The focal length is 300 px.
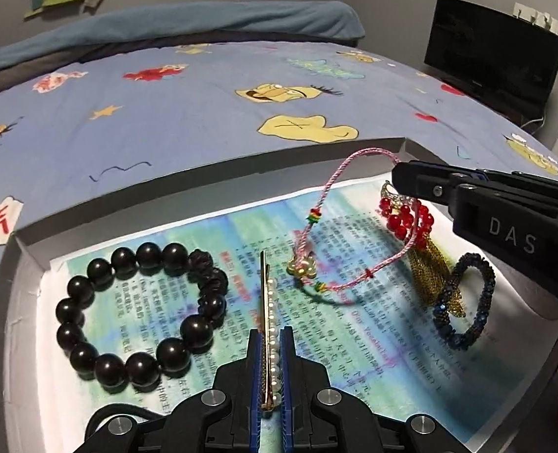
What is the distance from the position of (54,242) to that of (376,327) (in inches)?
7.30

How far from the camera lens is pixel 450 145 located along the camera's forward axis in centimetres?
33.4

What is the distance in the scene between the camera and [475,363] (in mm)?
122

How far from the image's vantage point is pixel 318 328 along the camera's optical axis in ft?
0.446

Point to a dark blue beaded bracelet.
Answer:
[464, 304]

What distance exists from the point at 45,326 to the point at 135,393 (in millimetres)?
68

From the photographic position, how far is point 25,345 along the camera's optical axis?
10.2 cm

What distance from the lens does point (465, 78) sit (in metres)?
1.171

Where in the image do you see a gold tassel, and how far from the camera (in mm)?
[433,271], 169 mm

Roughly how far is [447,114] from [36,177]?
598 millimetres

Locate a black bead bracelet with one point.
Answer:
(135, 319)

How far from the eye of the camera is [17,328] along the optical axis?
0.334 ft

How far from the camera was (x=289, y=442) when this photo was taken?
59mm

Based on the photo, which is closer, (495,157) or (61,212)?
(61,212)

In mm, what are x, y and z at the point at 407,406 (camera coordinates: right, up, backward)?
(58, -77, -107)

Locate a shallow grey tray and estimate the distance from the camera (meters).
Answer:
(27, 255), 0.132 meters

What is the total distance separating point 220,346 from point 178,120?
26.8cm

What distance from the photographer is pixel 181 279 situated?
0.493 feet

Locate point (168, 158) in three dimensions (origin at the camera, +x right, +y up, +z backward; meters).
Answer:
(-0.093, 0.060, -0.243)

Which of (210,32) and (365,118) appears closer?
(365,118)
